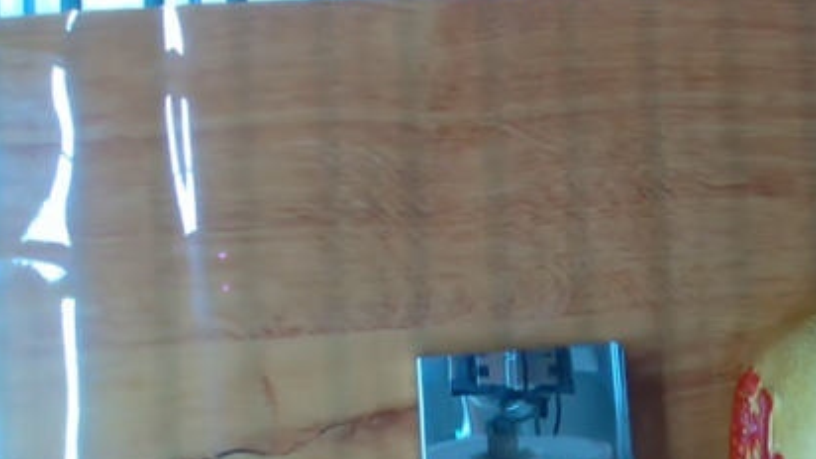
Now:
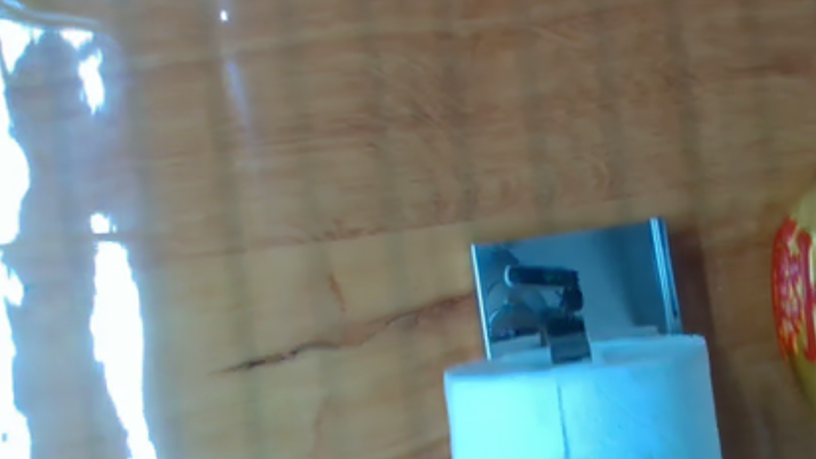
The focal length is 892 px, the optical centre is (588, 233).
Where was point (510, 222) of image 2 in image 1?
[462, 332]
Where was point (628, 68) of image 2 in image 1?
[600, 176]
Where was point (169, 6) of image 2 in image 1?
[118, 76]
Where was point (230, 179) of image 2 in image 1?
[168, 264]
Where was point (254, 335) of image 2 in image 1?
[179, 433]
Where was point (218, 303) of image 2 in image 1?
[144, 396]
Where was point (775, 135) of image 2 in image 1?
[749, 259]
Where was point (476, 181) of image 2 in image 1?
[429, 284]
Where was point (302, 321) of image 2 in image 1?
[231, 422]
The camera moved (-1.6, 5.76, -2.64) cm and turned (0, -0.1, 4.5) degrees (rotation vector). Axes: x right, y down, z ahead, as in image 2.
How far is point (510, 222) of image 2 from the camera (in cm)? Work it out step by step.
Same point in image 1: (462, 332)
Lens distortion: small
With the camera's turn undone = (462, 332) rotated by (0, 0.1, -4.5) degrees = (472, 341)
Shift in y = 341 - 222 = 119 px
Pixels from centre = 341 - 233 = 108 px
Depth = (focal length * move down - pixels from centre * move ahead) / shift = (892 * 5.76 - 108 * (-2.64)) / 119 = (5137.92 - (-285.12)) / 119 = 5423.04 / 119 = 45.6 cm
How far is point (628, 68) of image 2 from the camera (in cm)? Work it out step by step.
Same point in image 1: (600, 176)
Lens distortion: small
With the camera's turn undone = (600, 176) rotated by (0, 0.1, -4.5) degrees = (597, 175)
Shift in y = 175 - 68 = 107 px
Pixels from centre = 175 - 233 = -58 px
Depth = (focal length * move down - pixels from centre * move ahead) / shift = (892 * 5.76 - (-58) * (-2.64)) / 107 = (5137.92 - 153.12) / 107 = 4984.8 / 107 = 46.6 cm
